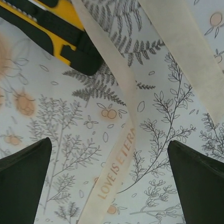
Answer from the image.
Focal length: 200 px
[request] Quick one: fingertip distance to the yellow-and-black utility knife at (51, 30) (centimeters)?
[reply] 9.3
